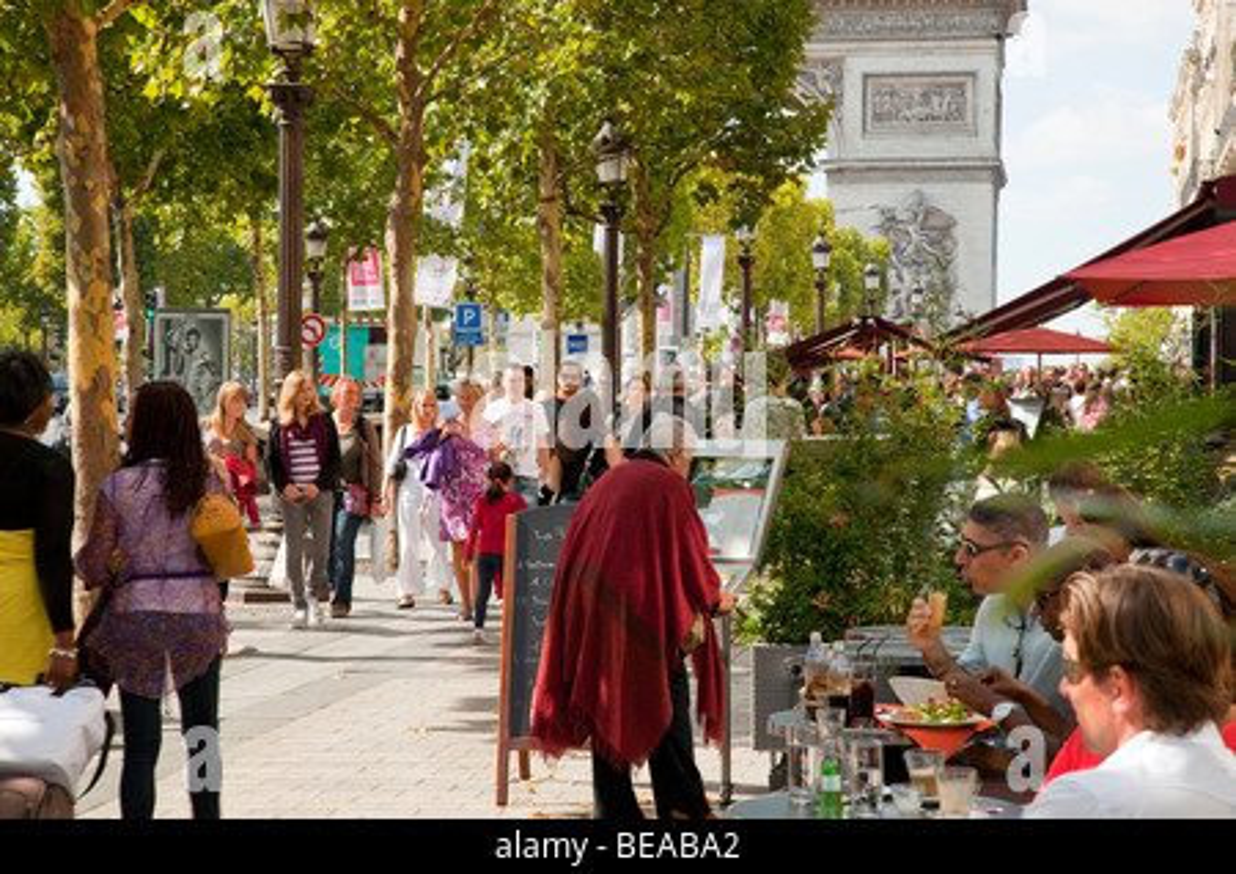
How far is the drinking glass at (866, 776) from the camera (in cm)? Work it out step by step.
Opposite edges: (865, 737), (867, 816)
True span ~ 17.0 cm
Span in pixels = sqrt((867 - 865)**2 + (816 - 737)**2) = 79 px
Focal length ~ 1690 px
Distance from the camera = focal length * true span / span in pixels = 1690 * 17.0 / 79 = 363.7 cm
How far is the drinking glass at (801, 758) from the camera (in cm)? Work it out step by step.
Opposite edges: (803, 720), (805, 806)
True span ~ 19.3 cm
Span in pixels = sqrt((805 - 803)**2 + (806 - 720)**2) = 86 px
Distance from the camera = focal length * true span / span in pixels = 1690 * 19.3 / 86 = 379.3 cm
